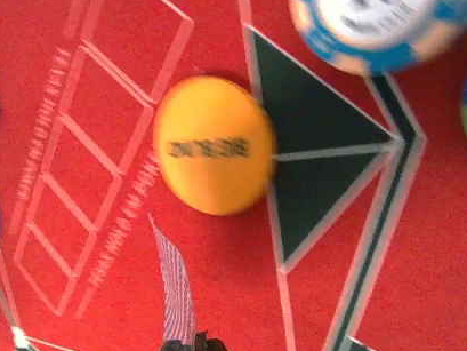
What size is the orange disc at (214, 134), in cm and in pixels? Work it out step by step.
Physical size ~ 4.8 cm
Opposite edges: (214, 77), (214, 214)
Size in pixels = 214 - 77 = 137 px
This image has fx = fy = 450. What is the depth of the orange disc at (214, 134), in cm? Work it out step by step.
Depth = focal length * physical size / size in pixels = 450 * 4.8 / 137 = 15.8 cm
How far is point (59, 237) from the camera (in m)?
0.24
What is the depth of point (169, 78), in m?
0.17
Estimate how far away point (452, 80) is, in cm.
11.1
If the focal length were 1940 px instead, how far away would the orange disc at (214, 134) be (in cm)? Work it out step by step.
Depth = focal length * physical size / size in pixels = 1940 * 4.8 / 137 = 68.0 cm
